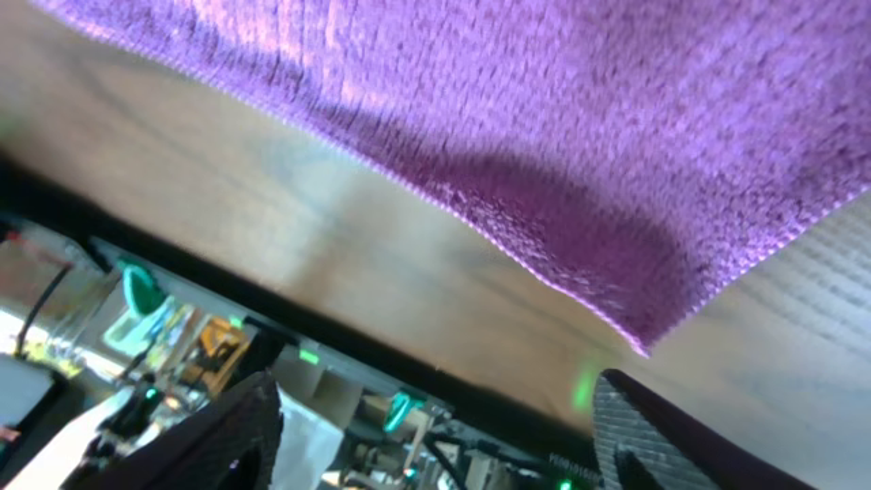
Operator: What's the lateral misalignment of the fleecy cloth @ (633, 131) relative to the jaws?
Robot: I'd say 5.0 centimetres to the right.
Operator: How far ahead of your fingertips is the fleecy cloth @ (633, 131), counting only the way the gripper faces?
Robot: Approx. 3.9 centimetres.
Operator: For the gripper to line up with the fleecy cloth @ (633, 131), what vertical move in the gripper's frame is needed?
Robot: Shift 5.1 centimetres up to line up.
